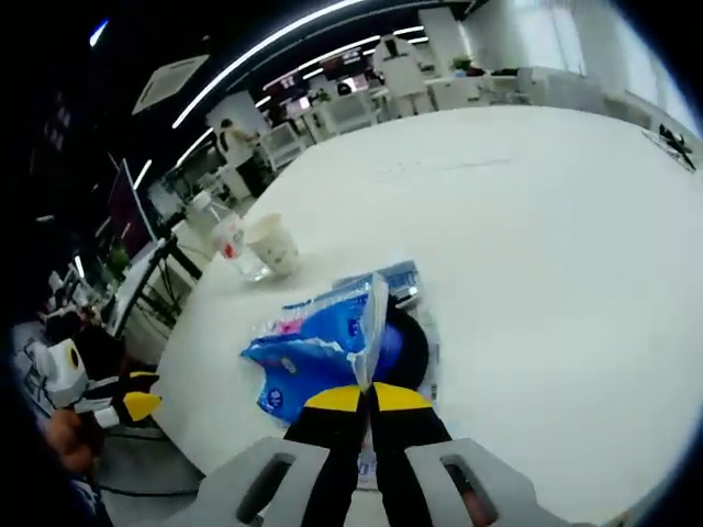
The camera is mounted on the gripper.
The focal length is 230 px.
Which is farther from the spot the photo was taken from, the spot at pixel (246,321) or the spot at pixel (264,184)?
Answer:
The spot at pixel (264,184)
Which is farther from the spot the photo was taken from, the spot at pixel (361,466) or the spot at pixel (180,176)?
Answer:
The spot at pixel (180,176)
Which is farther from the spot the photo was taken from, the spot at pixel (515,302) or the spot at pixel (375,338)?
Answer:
The spot at pixel (515,302)
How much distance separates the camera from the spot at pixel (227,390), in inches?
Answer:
9.6 inches
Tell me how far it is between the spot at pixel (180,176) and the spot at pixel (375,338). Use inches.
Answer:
214.4 inches
